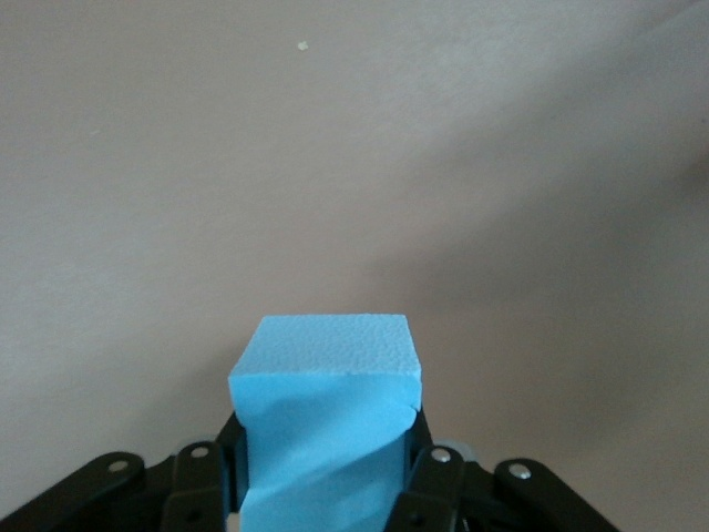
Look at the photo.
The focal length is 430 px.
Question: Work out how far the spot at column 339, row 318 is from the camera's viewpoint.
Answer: 15 centimetres

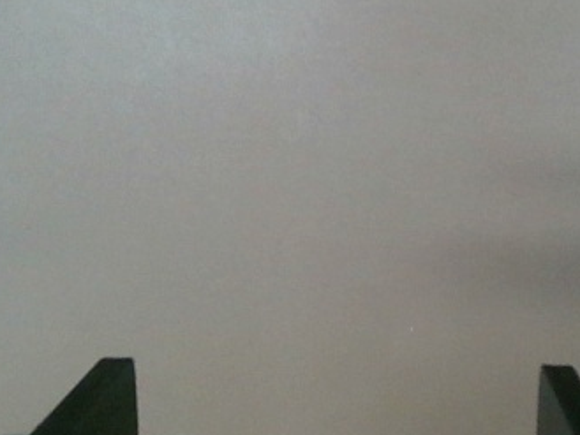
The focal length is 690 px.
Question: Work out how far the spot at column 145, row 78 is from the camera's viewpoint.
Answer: 61 centimetres

